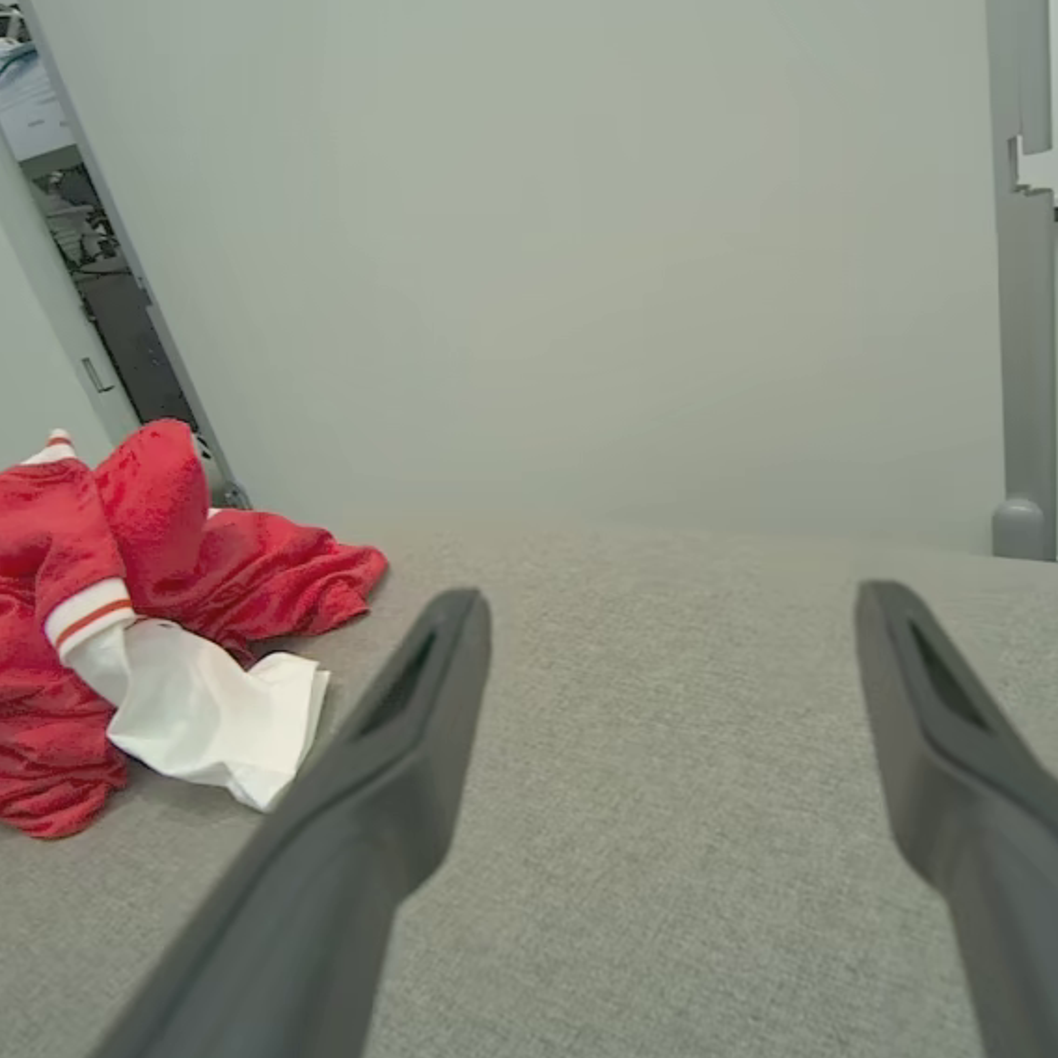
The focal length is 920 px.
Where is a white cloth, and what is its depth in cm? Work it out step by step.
Pixel: (215, 719)
Endpoints: (164, 773), (208, 640)
Span in pixels = sqrt((208 - 164)^2 + (773 - 640)^2) = 140 px
True span: about 5.7 cm
Distance from the camera = focal length * true span / span in pixels = 920 * 5.7 / 140 = 37.5 cm
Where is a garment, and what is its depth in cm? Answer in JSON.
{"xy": [97, 548], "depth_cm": 34.7}
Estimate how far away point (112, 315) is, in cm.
119.7
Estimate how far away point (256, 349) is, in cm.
109.9
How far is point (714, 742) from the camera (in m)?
0.323
